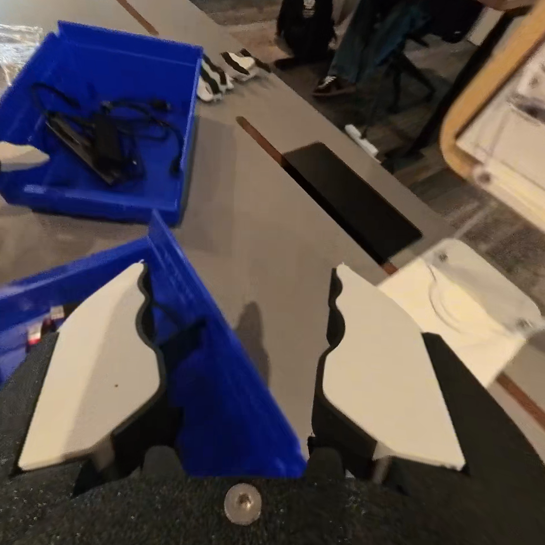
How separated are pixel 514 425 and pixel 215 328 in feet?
0.721

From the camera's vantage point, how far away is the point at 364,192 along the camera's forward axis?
1.810 ft

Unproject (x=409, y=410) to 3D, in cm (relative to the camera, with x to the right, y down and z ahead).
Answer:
(2.9, 3.0, 6.8)

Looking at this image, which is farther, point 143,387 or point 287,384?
point 287,384

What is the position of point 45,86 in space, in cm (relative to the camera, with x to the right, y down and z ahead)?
(-29.5, -23.8, 38.8)

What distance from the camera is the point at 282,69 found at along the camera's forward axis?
7.376ft

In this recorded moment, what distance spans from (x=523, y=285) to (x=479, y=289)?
4.543 feet

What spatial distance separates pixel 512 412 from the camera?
386 mm

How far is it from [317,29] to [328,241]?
2.357 metres

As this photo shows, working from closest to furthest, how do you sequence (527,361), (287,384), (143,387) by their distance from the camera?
(143,387)
(287,384)
(527,361)

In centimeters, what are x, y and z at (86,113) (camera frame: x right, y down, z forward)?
(-31.1, -26.2, 50.4)

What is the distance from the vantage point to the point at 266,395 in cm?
22.4

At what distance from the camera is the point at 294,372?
0.349m

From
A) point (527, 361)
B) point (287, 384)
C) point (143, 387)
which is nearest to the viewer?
point (143, 387)

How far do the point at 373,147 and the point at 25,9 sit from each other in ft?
5.448

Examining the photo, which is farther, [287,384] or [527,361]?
[527,361]

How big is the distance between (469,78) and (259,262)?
6.043 feet

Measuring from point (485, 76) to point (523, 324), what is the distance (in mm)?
301

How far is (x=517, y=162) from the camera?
1.075 feet

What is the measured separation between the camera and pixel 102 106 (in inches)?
18.00

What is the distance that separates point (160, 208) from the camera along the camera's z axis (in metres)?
0.373

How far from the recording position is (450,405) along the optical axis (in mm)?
71
